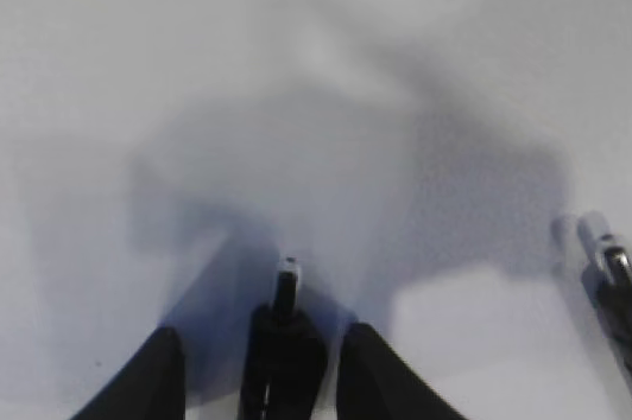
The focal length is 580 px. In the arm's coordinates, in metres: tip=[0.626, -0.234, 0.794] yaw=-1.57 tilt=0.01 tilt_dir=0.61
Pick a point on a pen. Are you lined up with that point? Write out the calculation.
Pen: pixel (285, 362)
Spot straight below the gripper: (257, 343)
Offset right in the picture ≈ 0.005 m
Offset up in the picture ≈ 0.003 m
Picture right, in the arm's axes = (cos(yaw), sin(yaw)) = (cos(-1.57), sin(-1.57)) = (0.001, -1.000)
Picture up, in the arm's axes = (-sin(yaw), cos(yaw)) = (1.000, 0.001)
Move = offset right * picture right + offset up * picture up = 0.005 * (0.001, -1.000) + 0.003 * (1.000, 0.001) = (0.003, -0.005) m
Target = tip + move = (0.626, -0.234) + (0.003, -0.005) = (0.629, -0.239) m
Length of the move = sqrt(0.003^2 + (-0.005)^2) = 0.006 m
Lined up (within 0.02 m)? 0.006 < 0.02, so yes
